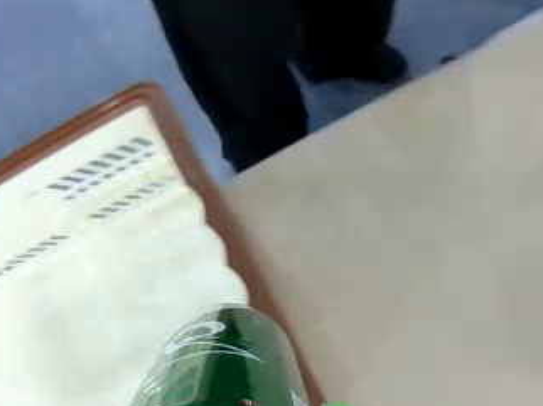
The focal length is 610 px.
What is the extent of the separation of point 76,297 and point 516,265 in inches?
15.76

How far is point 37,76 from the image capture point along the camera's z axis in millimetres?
1571

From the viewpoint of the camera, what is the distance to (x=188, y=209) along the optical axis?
54.6 centimetres

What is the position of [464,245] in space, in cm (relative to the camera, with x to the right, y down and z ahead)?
(17.2, 3.4, 52.6)

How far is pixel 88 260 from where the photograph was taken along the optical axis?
21.29 inches

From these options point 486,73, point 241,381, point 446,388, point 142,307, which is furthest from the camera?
point 486,73

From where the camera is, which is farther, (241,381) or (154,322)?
(154,322)

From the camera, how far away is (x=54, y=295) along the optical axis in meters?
0.535

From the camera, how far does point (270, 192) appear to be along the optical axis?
21.63 inches

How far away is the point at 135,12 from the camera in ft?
5.213

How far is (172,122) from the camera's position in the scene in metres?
0.353

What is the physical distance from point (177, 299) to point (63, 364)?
4.87 inches

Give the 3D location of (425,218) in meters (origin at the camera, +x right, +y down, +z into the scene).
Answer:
(0.138, 0.012, 0.535)

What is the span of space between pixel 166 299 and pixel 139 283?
29 millimetres

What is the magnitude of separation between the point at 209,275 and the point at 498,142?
0.966ft

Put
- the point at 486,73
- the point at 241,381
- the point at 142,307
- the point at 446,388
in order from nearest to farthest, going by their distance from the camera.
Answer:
the point at 241,381 < the point at 446,388 < the point at 142,307 < the point at 486,73

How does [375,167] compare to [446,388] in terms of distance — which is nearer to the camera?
[446,388]

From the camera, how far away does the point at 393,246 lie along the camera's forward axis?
530 mm

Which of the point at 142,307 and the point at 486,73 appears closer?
the point at 142,307

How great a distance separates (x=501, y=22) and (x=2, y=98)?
1.366 meters

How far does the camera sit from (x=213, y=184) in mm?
342

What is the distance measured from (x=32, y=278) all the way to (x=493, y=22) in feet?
4.591

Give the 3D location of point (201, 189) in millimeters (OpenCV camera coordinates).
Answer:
(-39, -8, 340)
